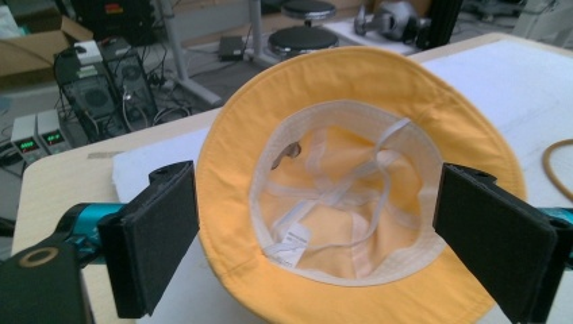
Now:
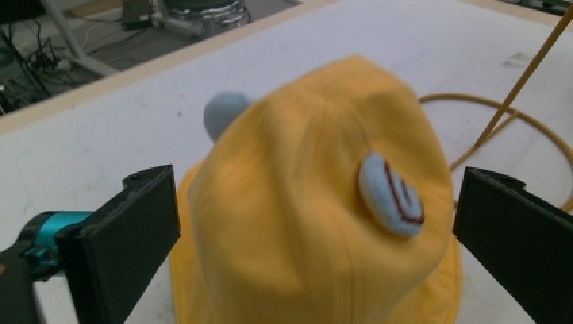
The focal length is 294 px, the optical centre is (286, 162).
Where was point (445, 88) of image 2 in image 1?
out of view
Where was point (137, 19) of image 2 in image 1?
[231, 53]
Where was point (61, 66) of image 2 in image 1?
[166, 85]
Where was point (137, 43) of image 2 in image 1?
[229, 73]
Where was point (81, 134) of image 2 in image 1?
hidden
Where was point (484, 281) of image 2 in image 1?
out of view
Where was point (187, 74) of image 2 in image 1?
hidden
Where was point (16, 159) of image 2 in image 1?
hidden
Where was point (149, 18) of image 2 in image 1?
[241, 53]
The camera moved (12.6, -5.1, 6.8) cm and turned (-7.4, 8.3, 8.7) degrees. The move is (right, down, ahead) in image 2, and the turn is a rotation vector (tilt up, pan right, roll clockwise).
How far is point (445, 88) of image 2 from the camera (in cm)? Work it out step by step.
Same point in image 1: out of view, so can't triangulate
Depth: about 33.8 cm
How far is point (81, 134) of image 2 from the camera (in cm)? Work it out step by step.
Same point in image 1: hidden, so can't triangulate
Depth: about 29.2 cm
